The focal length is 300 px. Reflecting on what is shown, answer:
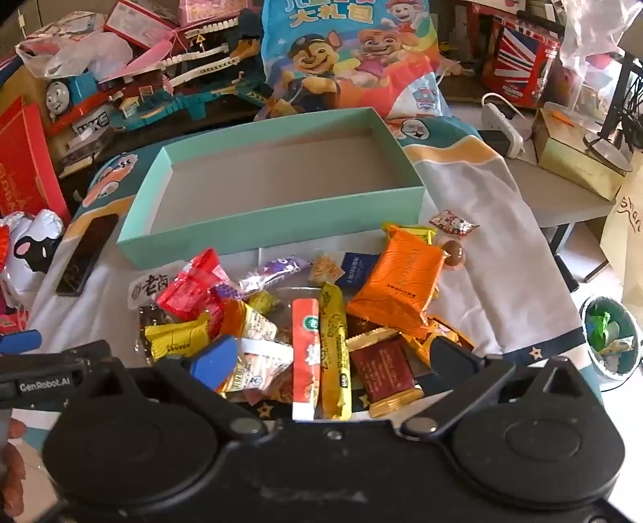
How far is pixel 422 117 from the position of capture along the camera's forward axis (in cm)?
50.9

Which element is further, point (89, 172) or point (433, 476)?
point (89, 172)

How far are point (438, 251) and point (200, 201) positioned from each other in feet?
1.148

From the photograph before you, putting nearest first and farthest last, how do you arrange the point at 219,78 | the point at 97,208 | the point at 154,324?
the point at 154,324 → the point at 97,208 → the point at 219,78

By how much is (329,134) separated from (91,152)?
0.672 m

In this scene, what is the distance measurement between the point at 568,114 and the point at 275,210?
79.3cm

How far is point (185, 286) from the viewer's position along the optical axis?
0.264m

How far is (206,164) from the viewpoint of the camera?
49.0cm

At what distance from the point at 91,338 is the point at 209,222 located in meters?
0.228

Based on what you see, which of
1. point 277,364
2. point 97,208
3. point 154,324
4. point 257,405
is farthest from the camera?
point 97,208

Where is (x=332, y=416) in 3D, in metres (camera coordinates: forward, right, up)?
(0.210, 0.000, -0.116)

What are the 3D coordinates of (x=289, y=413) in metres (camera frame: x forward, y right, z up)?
(0.237, -0.038, -0.130)

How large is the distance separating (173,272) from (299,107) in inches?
15.61

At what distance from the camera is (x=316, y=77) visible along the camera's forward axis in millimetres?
494

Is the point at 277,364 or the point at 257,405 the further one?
the point at 257,405

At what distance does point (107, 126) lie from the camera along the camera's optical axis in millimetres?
591

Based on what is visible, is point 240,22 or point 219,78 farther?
point 219,78

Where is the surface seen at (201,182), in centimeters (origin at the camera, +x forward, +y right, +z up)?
(45.5, -22.1, 13.8)

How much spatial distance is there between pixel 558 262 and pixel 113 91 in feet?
5.212

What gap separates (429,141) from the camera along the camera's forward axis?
1.646ft

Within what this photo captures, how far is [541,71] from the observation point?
51.1 cm

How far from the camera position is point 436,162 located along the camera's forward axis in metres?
0.451

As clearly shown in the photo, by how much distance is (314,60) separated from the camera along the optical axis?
0.506 meters
